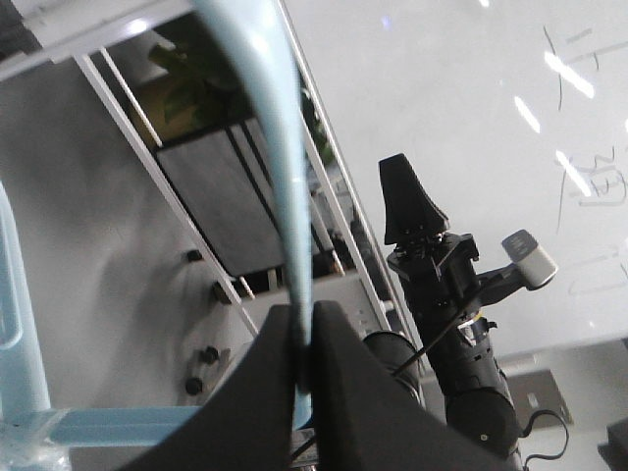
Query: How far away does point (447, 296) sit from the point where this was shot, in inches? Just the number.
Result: 16
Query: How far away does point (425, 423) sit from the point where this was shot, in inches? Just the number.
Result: 3
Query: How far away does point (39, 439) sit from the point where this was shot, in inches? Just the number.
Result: 11
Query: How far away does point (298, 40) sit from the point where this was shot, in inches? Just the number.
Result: 36
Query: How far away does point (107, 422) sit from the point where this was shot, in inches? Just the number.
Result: 11
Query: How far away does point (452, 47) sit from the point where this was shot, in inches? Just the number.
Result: 36
